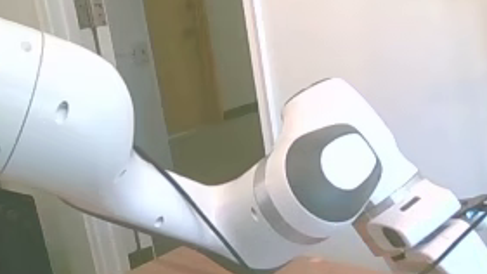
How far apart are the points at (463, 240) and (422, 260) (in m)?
0.072
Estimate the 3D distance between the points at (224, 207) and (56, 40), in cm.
23.4
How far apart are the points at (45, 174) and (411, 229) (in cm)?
30.8
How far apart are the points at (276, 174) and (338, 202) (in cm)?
5.9
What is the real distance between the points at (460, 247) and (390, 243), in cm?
7.1
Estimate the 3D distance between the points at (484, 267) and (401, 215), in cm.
8.7
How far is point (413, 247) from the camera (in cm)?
61.6
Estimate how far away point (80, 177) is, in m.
0.485
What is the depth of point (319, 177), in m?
0.571
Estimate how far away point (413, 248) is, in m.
0.616
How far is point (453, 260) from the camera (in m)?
0.591
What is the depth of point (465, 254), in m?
0.593
